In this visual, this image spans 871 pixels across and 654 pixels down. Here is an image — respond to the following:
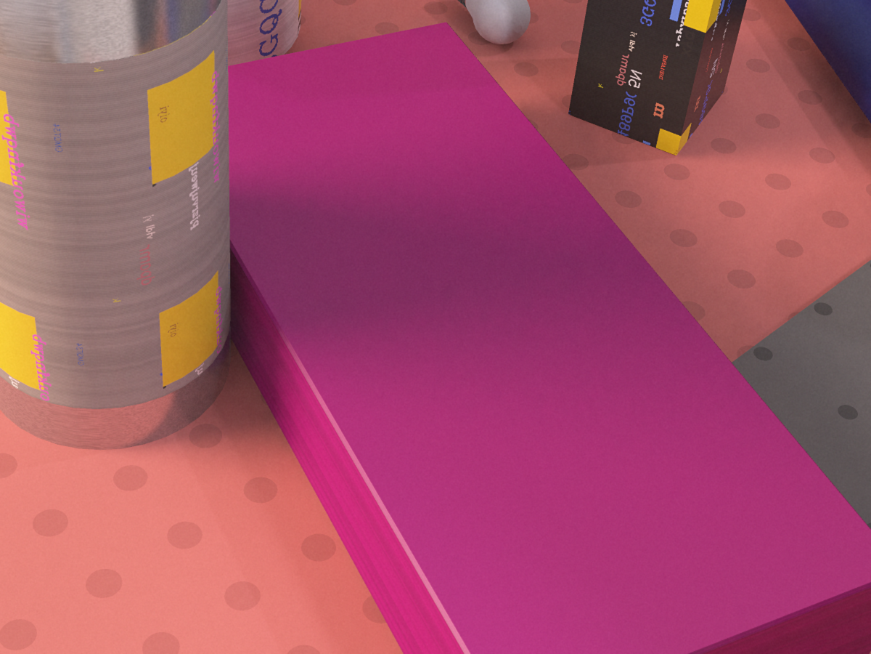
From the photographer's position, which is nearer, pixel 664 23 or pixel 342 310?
pixel 342 310

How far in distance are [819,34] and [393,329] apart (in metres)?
0.226

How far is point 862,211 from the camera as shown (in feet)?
1.600

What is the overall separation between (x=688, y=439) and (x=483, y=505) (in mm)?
53

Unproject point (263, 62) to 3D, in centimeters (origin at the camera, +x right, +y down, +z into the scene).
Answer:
(-5.0, -7.7, 46.0)

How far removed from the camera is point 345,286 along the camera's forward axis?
0.393 m

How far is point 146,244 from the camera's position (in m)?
0.352

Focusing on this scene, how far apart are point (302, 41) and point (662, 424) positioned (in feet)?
0.731

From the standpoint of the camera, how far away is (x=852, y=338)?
0.443m

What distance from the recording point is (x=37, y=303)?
1.180 feet

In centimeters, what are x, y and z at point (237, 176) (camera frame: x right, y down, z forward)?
(-5.3, -4.0, 42.1)

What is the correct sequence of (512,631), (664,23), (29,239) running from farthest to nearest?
1. (664,23)
2. (29,239)
3. (512,631)

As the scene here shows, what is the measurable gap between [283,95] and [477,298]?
0.317 feet

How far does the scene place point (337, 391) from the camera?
36.7 cm

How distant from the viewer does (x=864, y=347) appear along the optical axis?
440 millimetres

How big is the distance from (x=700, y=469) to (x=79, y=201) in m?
0.151

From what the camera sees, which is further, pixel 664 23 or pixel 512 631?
pixel 664 23

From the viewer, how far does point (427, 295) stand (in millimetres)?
394

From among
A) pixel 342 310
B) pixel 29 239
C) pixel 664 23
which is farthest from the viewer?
pixel 664 23

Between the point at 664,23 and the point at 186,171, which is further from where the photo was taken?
the point at 664,23

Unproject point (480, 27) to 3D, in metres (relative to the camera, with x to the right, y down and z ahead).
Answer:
(0.015, -0.100, 0.529)

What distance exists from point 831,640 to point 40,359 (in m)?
0.193

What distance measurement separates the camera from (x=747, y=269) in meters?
0.463
